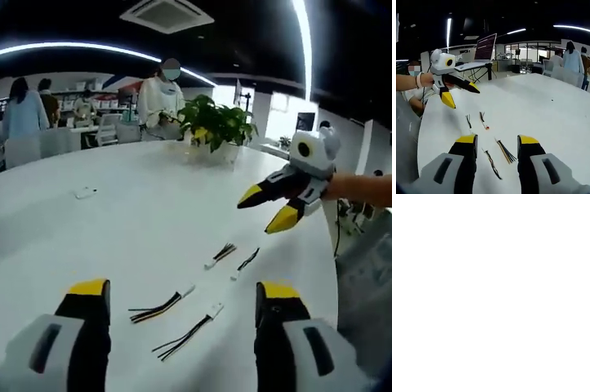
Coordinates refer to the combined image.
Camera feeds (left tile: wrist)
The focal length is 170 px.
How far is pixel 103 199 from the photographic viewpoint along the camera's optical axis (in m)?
0.369

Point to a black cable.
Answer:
[198, 326]

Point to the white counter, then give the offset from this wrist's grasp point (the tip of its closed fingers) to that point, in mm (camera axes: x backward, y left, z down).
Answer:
(48, 236), offset (-96, 253, 14)

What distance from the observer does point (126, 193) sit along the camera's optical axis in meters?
0.417

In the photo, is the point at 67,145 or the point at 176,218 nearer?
the point at 176,218

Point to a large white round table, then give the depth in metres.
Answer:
(130, 221), 0.313 metres

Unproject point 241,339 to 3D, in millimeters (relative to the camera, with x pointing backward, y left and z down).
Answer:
(-137, -54, 158)

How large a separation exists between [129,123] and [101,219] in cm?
270.4

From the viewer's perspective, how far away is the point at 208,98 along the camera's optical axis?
74.0 centimetres

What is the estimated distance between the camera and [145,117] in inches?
55.54

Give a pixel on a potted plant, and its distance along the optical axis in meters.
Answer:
[215, 124], 0.695 meters

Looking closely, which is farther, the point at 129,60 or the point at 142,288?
the point at 129,60

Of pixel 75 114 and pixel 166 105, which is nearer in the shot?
pixel 166 105

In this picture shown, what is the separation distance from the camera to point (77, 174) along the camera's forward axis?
0.491 meters

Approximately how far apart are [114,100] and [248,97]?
474.6 centimetres

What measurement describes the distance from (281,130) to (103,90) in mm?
5894

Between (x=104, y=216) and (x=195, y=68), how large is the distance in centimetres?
610.6

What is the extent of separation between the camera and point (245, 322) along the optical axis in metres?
0.159

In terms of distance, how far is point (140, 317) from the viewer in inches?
5.86

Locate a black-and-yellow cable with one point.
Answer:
[161,308]

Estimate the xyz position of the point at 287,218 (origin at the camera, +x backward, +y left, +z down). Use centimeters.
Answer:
(-20.0, -12.0, 2.8)

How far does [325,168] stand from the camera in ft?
0.667
